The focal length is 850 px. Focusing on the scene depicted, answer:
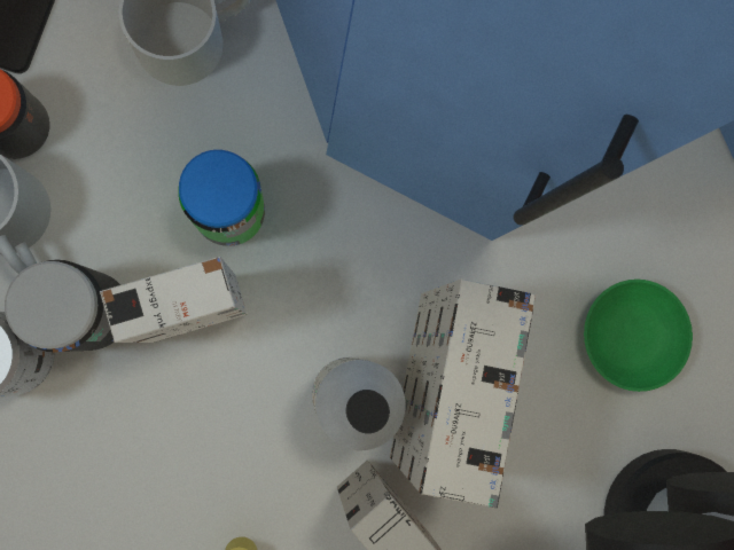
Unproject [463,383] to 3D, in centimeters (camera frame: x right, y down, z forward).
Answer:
(6.9, 7.8, 61.1)

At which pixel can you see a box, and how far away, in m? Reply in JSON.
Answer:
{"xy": [462, 390], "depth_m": 0.610}

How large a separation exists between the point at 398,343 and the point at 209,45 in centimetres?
32.0

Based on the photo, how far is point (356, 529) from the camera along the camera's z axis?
0.607m

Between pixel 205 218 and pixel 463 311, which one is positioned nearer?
pixel 463 311

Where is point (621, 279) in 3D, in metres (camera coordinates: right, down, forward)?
(0.247, 0.004, 0.827)

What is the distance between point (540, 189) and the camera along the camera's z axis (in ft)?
1.818

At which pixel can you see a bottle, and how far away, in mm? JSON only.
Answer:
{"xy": [358, 402], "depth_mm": 594}

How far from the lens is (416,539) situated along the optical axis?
0.611 meters

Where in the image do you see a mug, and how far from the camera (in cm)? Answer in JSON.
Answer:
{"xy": [22, 215], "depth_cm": 71.1}

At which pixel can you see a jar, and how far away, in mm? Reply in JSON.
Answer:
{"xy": [221, 197], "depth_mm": 673}

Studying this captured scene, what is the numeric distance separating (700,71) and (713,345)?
547 millimetres

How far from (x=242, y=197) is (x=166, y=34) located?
0.745 ft

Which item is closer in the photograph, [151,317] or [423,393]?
[151,317]

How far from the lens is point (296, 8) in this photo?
699 millimetres

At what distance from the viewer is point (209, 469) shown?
0.779 m

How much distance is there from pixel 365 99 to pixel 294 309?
0.877 ft

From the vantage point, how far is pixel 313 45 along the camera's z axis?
26.59 inches

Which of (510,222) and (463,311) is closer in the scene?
(463,311)

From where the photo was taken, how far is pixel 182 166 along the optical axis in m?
0.798

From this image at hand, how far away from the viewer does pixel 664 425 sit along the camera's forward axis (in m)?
0.820
